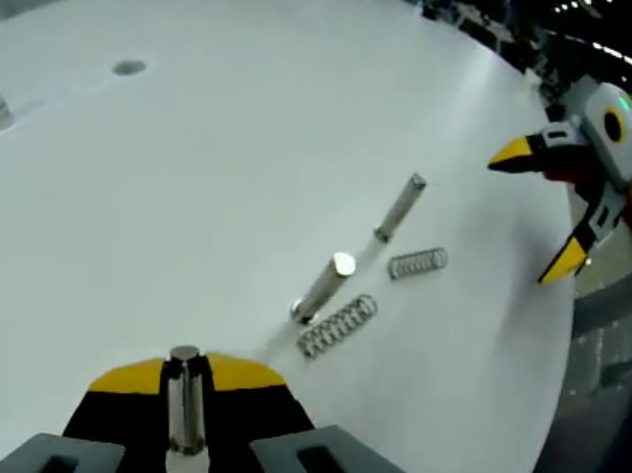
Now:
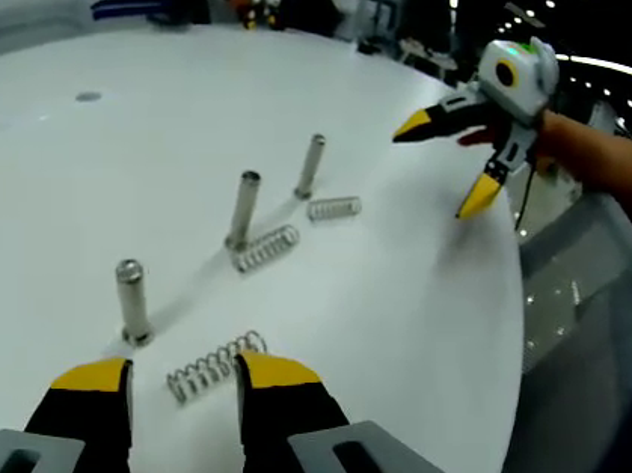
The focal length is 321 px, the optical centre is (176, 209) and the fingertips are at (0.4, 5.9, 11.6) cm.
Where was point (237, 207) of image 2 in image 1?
[316, 285]
